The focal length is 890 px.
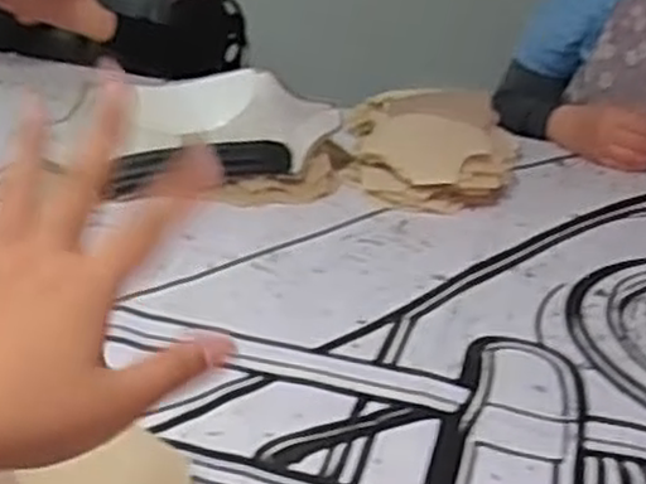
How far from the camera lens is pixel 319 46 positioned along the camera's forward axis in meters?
2.48

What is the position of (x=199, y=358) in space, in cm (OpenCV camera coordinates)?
(-4.7, 4.5, 33.5)

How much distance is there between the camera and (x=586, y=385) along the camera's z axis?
0.75m

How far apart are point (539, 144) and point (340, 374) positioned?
755 mm

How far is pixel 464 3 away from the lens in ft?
7.84

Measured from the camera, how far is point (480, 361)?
0.77m

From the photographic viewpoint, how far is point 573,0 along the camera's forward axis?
153.4 centimetres

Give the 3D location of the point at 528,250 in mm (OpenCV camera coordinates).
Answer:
(222, 14, 1014)

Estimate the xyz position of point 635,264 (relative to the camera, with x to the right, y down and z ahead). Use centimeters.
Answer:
(32.9, 2.9, 98.9)

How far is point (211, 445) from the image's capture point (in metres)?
0.62

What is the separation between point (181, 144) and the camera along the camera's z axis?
104.3 centimetres

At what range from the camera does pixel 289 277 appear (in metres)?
0.88

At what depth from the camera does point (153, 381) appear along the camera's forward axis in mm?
313

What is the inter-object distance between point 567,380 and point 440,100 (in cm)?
57.5
